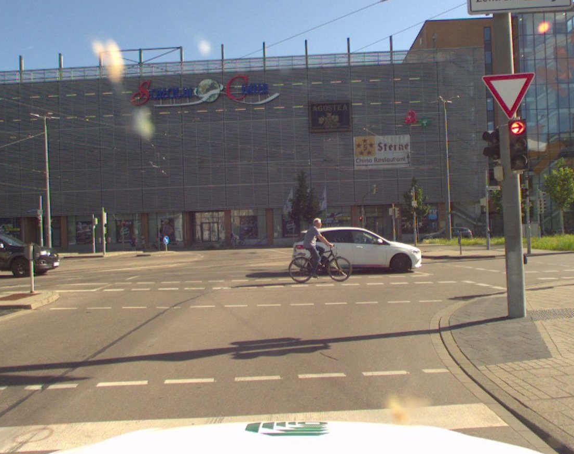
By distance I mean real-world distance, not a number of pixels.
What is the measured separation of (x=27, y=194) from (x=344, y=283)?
61.6 meters

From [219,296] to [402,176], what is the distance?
53775mm

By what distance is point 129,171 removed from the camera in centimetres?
6410

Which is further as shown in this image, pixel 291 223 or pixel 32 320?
pixel 291 223

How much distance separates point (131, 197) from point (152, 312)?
188 ft

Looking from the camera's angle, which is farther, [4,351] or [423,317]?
[423,317]

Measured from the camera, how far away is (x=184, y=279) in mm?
15433

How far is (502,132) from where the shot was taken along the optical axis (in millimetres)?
68074

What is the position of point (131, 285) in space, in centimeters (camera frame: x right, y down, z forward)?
(-436, 162, 1388)

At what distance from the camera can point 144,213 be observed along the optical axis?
64.2 m

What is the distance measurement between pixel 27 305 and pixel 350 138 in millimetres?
55774

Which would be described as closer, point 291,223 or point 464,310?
point 464,310

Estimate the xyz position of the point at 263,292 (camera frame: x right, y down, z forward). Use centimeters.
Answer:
(-61, 157, 1228)

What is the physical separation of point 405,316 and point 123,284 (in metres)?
8.56

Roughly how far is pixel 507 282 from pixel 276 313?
23.7ft

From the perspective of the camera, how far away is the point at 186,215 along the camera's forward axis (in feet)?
210

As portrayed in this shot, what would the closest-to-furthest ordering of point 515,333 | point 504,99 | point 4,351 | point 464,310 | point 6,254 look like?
point 4,351, point 515,333, point 504,99, point 464,310, point 6,254

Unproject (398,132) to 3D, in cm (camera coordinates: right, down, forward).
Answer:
(1361, -1150, 6260)

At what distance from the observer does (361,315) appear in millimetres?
9102

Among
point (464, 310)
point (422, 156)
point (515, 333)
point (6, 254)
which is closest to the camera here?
point (515, 333)

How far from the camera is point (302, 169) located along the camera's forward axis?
207 ft

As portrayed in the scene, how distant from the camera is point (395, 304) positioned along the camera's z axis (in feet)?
33.7

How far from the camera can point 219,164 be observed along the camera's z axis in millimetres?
63382
